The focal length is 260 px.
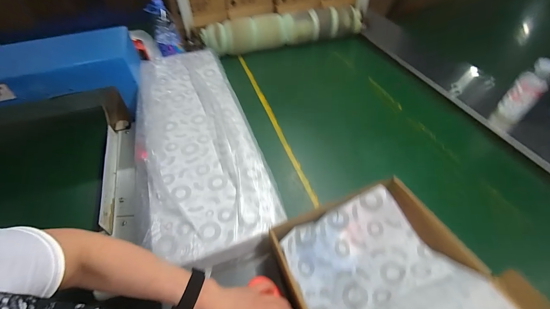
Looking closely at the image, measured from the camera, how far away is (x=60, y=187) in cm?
84.8

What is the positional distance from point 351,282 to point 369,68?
1.063 meters

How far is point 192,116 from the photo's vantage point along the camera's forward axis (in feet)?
2.658

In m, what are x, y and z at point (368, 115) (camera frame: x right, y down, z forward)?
(0.386, -0.160, 1.067)

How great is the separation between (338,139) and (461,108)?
454 millimetres

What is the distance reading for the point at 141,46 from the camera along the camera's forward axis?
1250mm

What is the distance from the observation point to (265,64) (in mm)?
1402

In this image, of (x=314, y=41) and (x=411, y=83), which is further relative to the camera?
(x=314, y=41)

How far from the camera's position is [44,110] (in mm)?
962

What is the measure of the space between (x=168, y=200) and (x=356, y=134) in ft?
2.638

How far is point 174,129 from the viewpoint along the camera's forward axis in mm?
765

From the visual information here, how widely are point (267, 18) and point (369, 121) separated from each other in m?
0.699

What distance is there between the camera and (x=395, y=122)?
100.1cm

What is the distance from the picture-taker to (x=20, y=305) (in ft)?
0.634

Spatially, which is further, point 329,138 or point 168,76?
point 329,138

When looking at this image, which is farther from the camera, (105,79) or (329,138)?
(329,138)

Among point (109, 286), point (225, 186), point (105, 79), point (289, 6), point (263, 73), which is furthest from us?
point (263, 73)

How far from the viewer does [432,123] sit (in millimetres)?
968

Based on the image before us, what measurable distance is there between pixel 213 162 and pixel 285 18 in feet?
3.000

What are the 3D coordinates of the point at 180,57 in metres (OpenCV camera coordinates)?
(-0.389, -0.399, 1.056)

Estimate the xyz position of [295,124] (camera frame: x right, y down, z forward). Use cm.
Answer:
(10.9, -15.8, 135.2)

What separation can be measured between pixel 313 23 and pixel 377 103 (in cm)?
55.8

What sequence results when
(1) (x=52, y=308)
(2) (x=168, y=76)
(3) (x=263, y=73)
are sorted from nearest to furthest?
(1) (x=52, y=308) < (2) (x=168, y=76) < (3) (x=263, y=73)
